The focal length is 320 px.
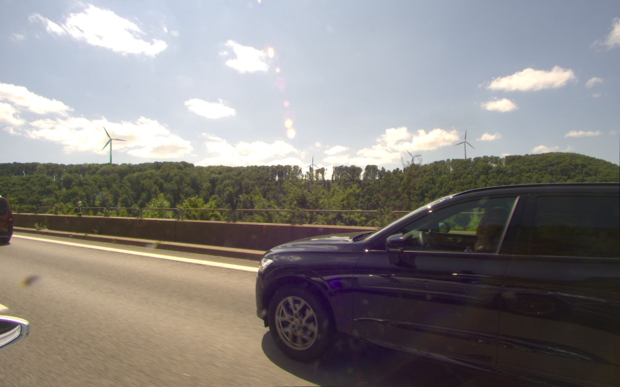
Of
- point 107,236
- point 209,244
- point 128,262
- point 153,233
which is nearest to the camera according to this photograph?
point 128,262

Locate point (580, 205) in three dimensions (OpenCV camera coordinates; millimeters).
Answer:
(1797, 39, 2112)

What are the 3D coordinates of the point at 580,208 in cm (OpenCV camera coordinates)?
(182, 6, 213)

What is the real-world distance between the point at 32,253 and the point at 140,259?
159 inches

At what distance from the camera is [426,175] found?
12.4 meters

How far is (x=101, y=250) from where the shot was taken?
34.1ft

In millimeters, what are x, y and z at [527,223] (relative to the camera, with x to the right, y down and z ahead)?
(1775, 194, 2592)

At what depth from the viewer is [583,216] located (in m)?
2.03

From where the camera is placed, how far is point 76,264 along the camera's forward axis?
801 cm

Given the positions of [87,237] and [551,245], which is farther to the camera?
[87,237]

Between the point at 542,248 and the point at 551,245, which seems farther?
the point at 542,248

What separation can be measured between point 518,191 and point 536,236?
56 cm

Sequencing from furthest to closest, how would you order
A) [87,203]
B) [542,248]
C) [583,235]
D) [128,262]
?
1. [87,203]
2. [128,262]
3. [542,248]
4. [583,235]

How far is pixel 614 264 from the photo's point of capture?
10.1ft

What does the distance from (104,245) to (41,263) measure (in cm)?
322

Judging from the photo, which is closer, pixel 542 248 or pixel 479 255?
pixel 542 248

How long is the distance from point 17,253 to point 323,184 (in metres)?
10.6

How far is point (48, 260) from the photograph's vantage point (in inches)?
336

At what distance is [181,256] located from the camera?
9.06 meters

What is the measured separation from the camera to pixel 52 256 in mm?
9222

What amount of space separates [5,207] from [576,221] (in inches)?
634

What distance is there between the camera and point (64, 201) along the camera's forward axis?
29.0 m

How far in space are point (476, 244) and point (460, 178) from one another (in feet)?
28.7
